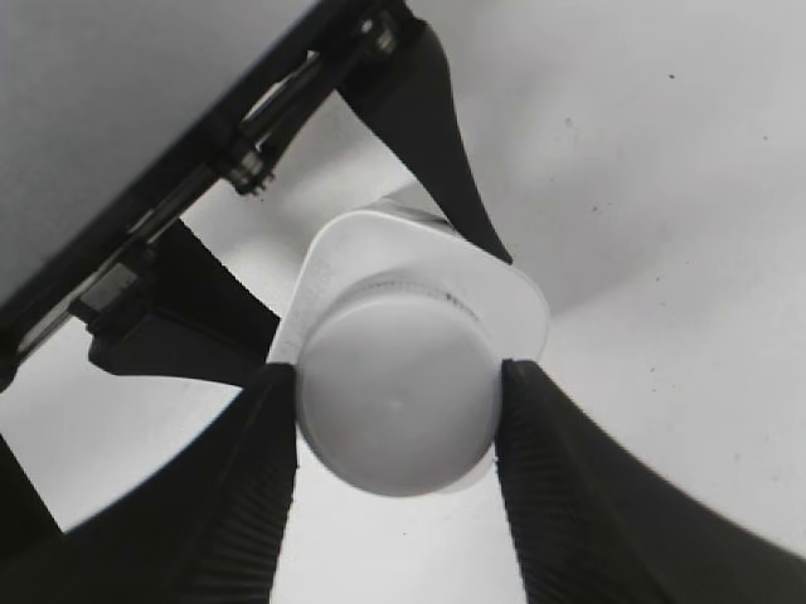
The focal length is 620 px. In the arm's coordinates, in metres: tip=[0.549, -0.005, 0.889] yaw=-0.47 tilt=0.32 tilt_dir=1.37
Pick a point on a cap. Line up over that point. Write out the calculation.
Cap: pixel (396, 402)
Going straight down, the gripper lands at: (399, 408)
Gap right in the picture ≈ 0.000 m
Gap up in the picture ≈ 0.003 m
Picture right, in the arm's axes = (cos(yaw), sin(yaw)) = (cos(-0.47), sin(-0.47)) = (0.892, -0.453)
Picture up, in the arm's axes = (-sin(yaw), cos(yaw)) = (0.453, 0.892)
Move = gap right × picture right + gap up × picture up = 0.000 × (0.892, -0.453) + 0.003 × (0.453, 0.892) = (0.001, 0.003) m
New position = tip + move = (0.549, -0.005) + (0.001, 0.003) = (0.550, -0.002) m
Length of the move = √(0.001² + 0.003²) = 0.003 m
Lined up to begin with (within 0.02 m)? 0.003 < 0.02, so yes
